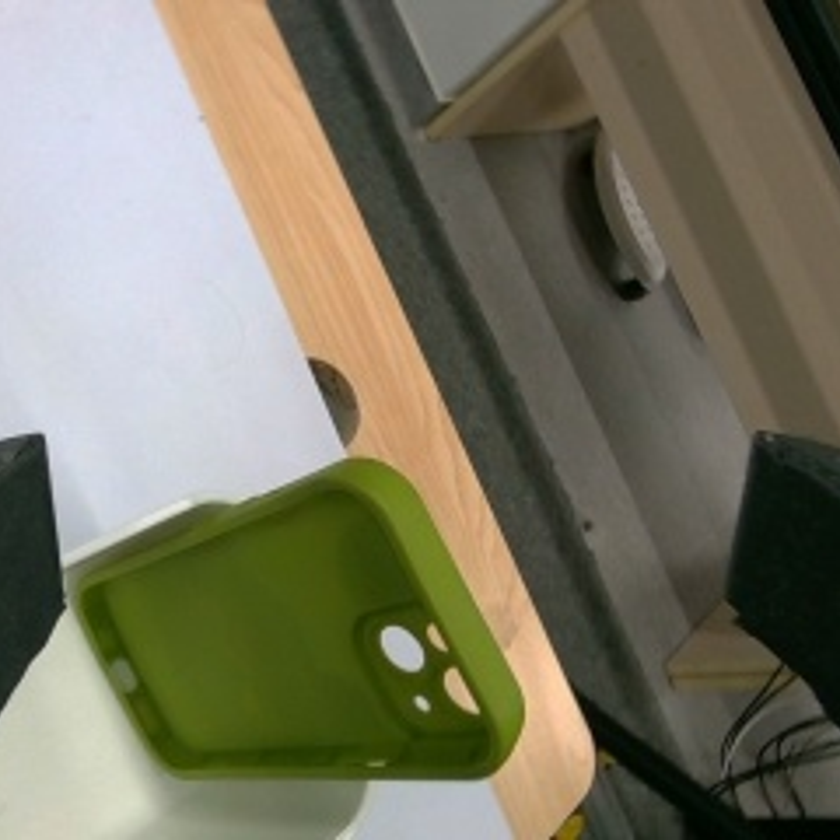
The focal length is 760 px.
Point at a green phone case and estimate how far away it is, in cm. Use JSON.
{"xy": [243, 610], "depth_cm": 20.8}
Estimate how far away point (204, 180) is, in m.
0.353
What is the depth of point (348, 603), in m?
0.182
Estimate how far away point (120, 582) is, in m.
0.244
